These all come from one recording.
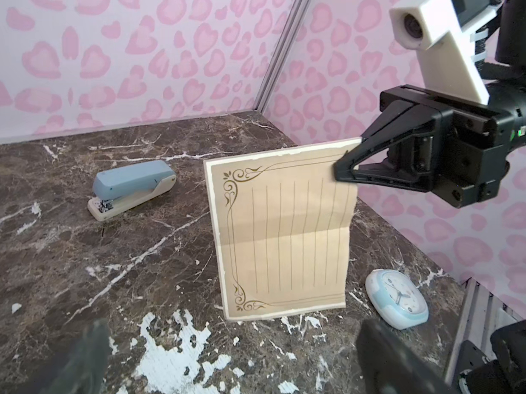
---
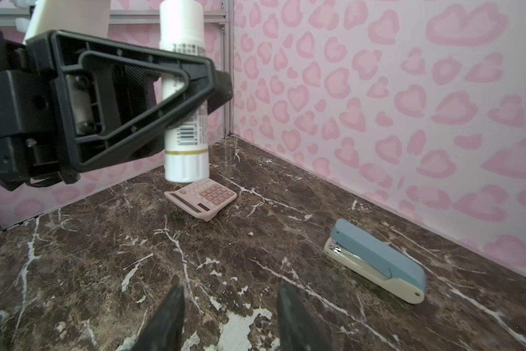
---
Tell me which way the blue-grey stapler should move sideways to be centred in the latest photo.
Left.
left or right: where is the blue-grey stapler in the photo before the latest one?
Left.
